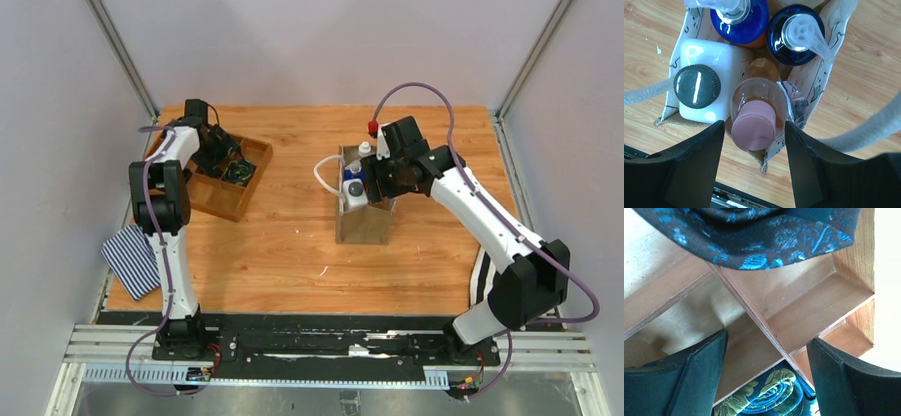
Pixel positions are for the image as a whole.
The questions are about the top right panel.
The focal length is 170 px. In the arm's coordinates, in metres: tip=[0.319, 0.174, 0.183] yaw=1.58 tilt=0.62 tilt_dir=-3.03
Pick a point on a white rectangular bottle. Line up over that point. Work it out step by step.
White rectangular bottle: at (717, 53)
Going straight down, the gripper lands at: (753, 124)
Error right in the picture ~ -0.031 m
Error up in the picture ~ 0.061 m
Picture right, in the arm's axes = (cos(yaw), sin(yaw)) = (cos(1.58), sin(1.58)) = (-0.009, 1.000)
Picture up, in the arm's axes = (-sin(yaw), cos(yaw)) = (-1.000, -0.009)
Move = error right * picture right + error up * picture up = -0.031 * (-0.009, 1.000) + 0.061 * (-1.000, -0.009) = (-0.061, -0.032) m
New position = tip + move = (0.319, 0.174) + (-0.061, -0.032) = (0.258, 0.142) m
Length of the move = sqrt((-0.061)**2 + (-0.032)**2) = 0.069 m
Lined up already (within 0.02 m)? 0.069 >= 0.02, so no
